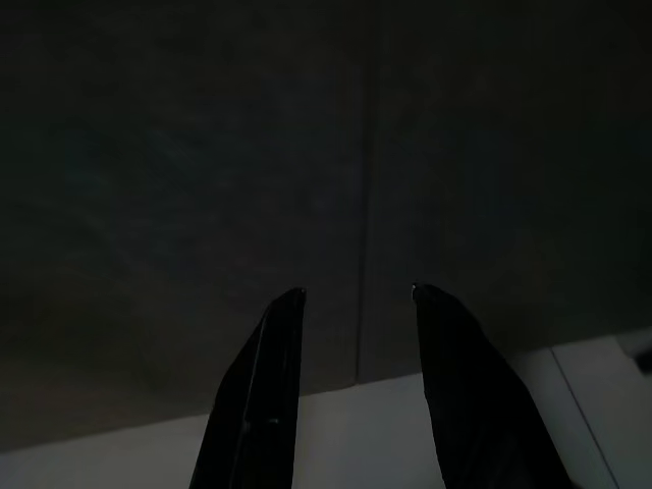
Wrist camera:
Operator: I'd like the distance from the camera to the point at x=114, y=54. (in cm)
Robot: 17.5 cm
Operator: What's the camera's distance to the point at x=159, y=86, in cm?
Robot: 19.1 cm
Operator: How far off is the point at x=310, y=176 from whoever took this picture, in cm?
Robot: 26.5 cm
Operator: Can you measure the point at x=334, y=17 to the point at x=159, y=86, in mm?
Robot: 86 mm
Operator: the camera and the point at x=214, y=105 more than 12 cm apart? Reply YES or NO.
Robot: YES
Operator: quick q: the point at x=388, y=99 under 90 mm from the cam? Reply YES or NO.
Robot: NO
